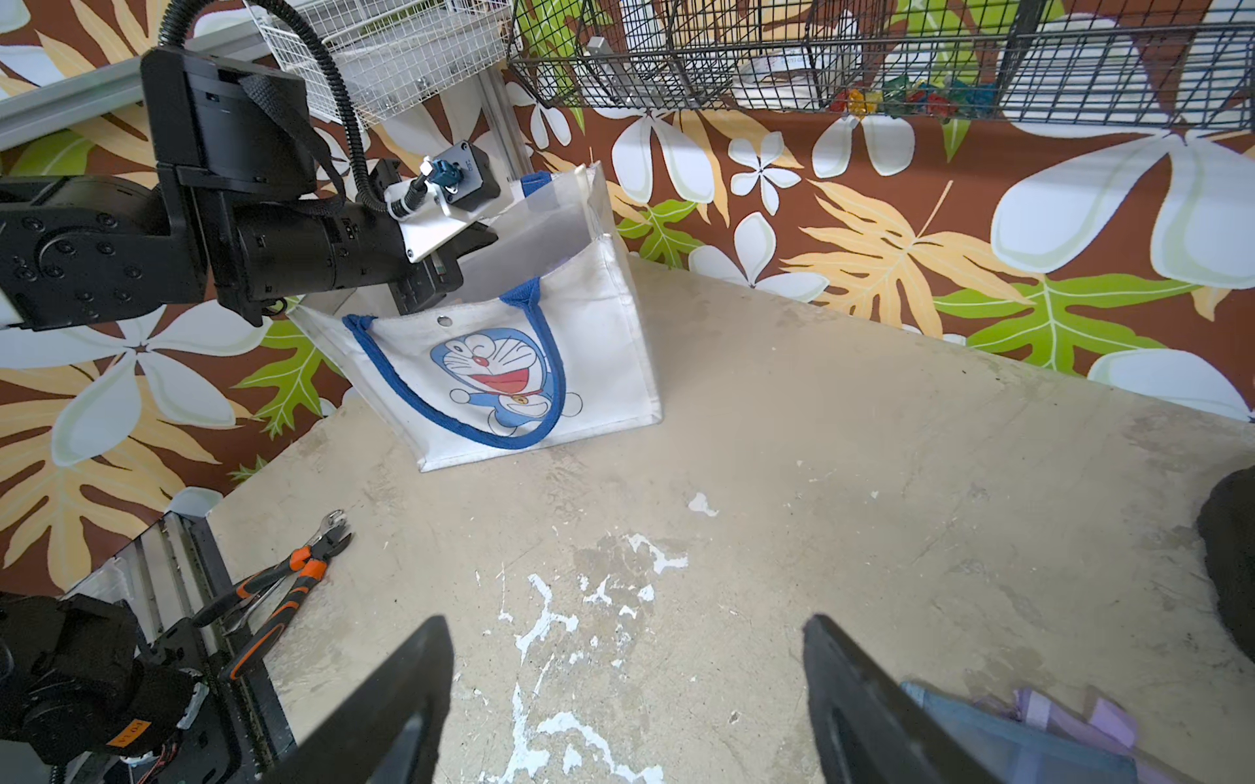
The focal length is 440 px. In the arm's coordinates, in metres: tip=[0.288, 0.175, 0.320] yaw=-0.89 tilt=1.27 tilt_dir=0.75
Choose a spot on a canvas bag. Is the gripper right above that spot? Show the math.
Canvas bag: pixel (605, 338)
Spot straight below the gripper: below the picture
Gap right in the picture ≈ -0.059 m
Gap up in the picture ≈ 0.323 m
Picture right, in the arm's axes = (cos(yaw), sin(yaw)) = (cos(-0.89), sin(-0.89)) = (0.629, -0.777)
Picture up, in the arm's axes = (-sin(yaw), cos(yaw)) = (0.777, 0.629)
Move = gap right · picture right + gap up · picture up = -0.059 · (0.629, -0.777) + 0.323 · (0.777, 0.629) = (0.214, 0.249) m
New position = tip + move = (0.288, 0.175) + (0.214, 0.249) = (0.502, 0.424) m
Length of the move = √(0.214² + 0.249²) = 0.328 m
Lined up (within 0.02 m)? 0.328 ≥ 0.02, so no
